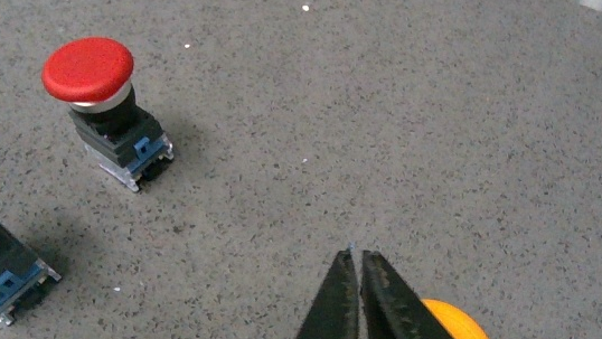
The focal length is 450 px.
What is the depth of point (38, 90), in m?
0.29
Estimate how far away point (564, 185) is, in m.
0.26
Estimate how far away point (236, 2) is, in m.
0.34
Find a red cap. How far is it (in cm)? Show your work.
Location: (87, 69)
Endpoints: (43, 69), (132, 69)
Span in pixels = 132 − 43 = 89 px
Physical span ≈ 3.7 cm
Depth = focal length × physical span / span in pixels = 450 × 3.7 / 89 = 18.7 cm
